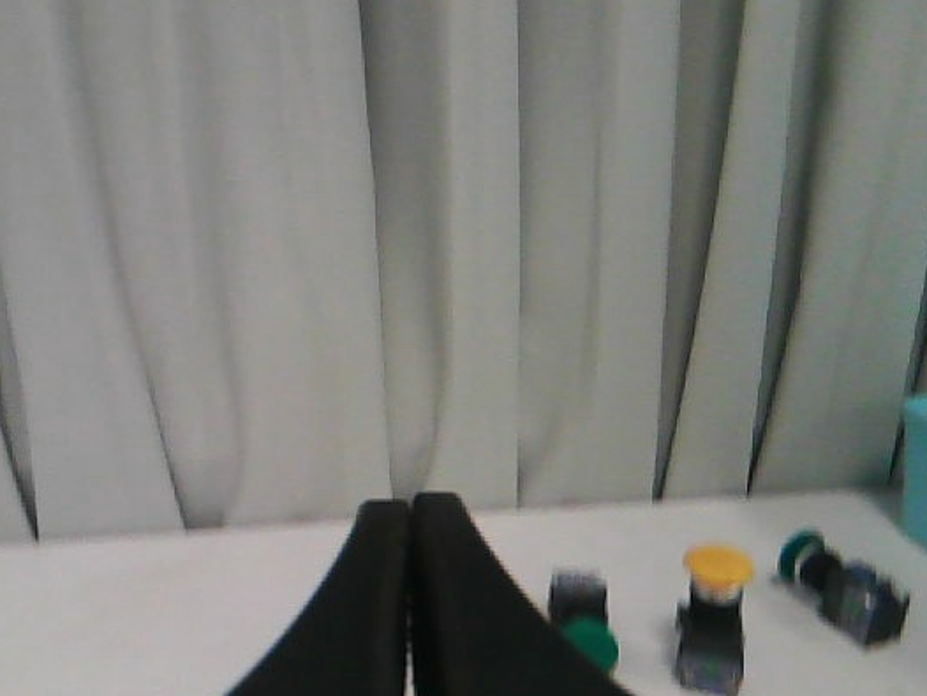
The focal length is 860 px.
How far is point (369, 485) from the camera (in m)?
0.70
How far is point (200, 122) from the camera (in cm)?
59.2
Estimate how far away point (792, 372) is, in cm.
71.2
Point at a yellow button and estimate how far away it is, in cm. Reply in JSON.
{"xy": [719, 568], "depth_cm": 49.5}
